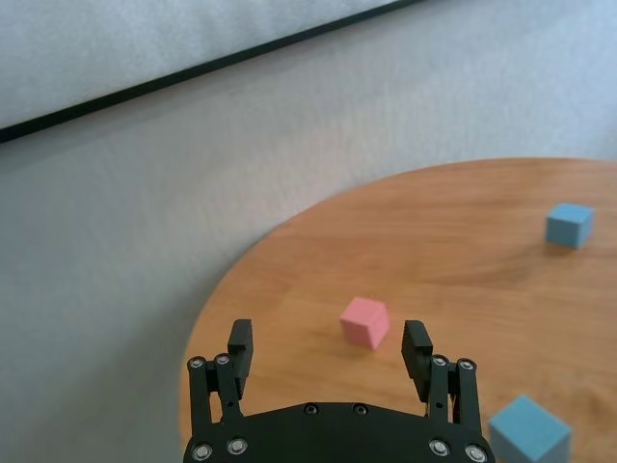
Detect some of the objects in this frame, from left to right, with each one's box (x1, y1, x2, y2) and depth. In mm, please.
1. pink cube: [339, 297, 389, 350], 320 mm
2. blue cube: [490, 395, 571, 463], 213 mm
3. blue cube: [546, 204, 595, 248], 361 mm

